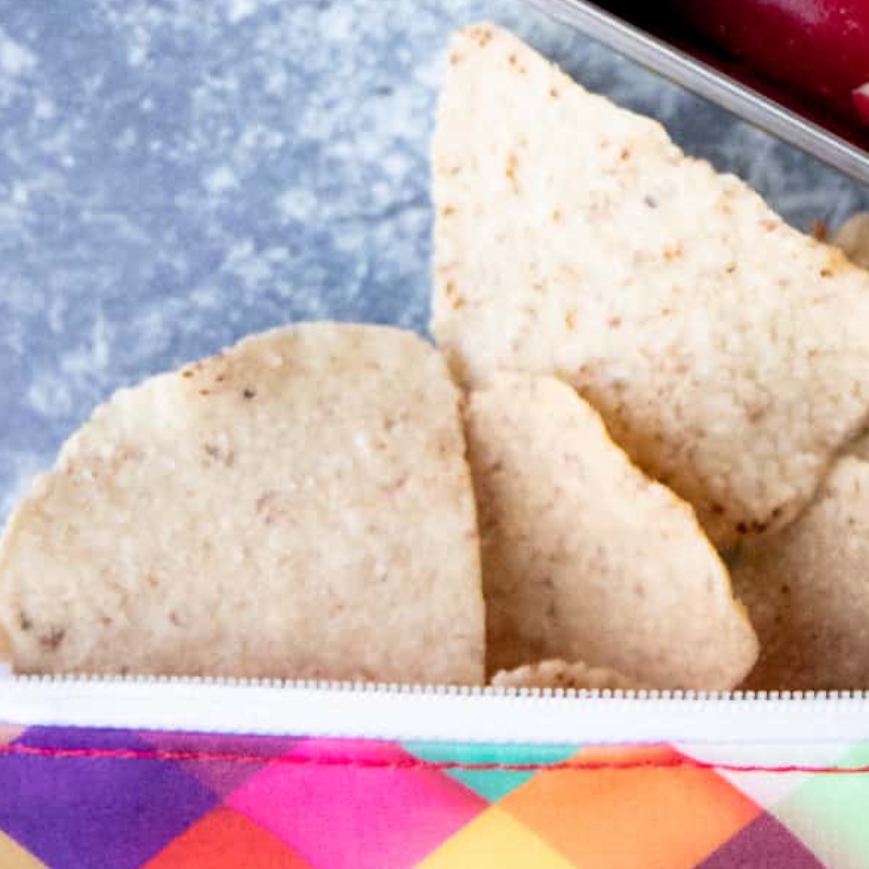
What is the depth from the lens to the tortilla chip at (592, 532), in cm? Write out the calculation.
Edge pixels: (548, 375), (548, 684)
Real size across the view ≈ 3.8 cm
Size in the image = 684 - 375 = 309 px
Focal length ≈ 4810 px
Distance from the camera = focal length * real size / size in the image = 4810 * 3.8 / 309 = 59.2 cm
